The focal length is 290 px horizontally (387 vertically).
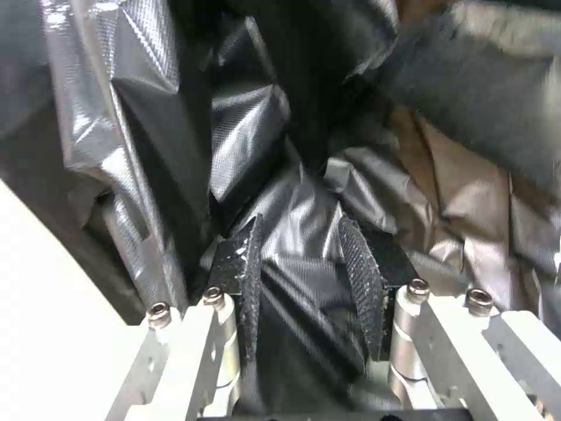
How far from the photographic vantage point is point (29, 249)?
22.7 centimetres

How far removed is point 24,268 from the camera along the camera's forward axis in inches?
8.98

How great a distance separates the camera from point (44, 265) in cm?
23.3
